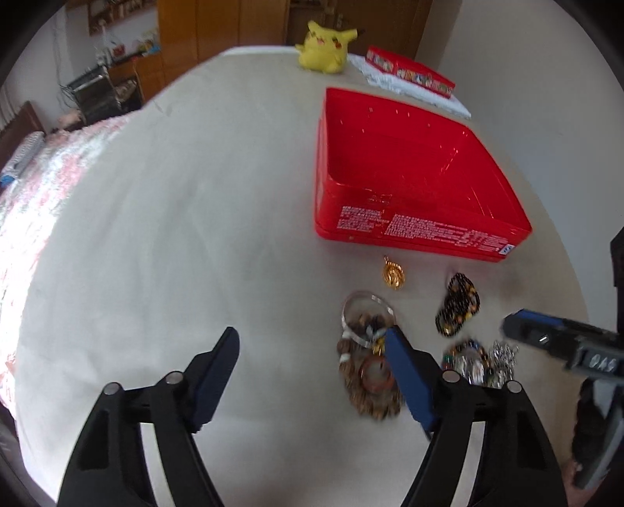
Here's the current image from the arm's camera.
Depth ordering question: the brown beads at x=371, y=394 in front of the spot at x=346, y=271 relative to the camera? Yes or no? Yes.
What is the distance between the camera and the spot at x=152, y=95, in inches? Roughly 57.6 inches.
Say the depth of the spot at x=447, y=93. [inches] Roughly 20.9 inches.
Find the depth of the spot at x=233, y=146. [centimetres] Roughly 27.4 centimetres.
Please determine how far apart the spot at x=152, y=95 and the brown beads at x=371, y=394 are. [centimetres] Roughly 268.2 centimetres.
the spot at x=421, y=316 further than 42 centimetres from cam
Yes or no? No.
